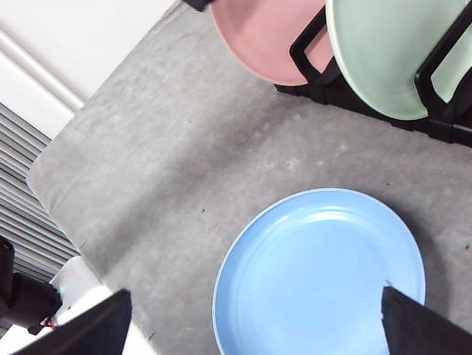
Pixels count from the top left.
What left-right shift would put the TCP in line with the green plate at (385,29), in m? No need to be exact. 0.12 m right.
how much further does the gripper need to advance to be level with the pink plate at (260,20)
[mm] Roughly 433 mm.
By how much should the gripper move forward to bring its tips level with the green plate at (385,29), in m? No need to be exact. Roughly 0.30 m.
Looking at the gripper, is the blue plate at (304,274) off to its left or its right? Right.
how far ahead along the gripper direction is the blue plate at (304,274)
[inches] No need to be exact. Roughly 9 in.
